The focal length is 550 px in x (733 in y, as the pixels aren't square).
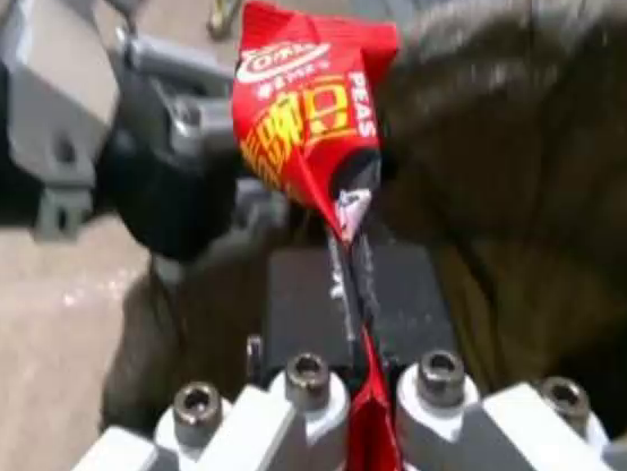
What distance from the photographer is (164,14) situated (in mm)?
1284

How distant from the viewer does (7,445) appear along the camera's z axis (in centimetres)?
65.0

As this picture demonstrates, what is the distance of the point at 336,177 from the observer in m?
0.136

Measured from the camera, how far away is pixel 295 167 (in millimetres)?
138

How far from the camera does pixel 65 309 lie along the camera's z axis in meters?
0.773
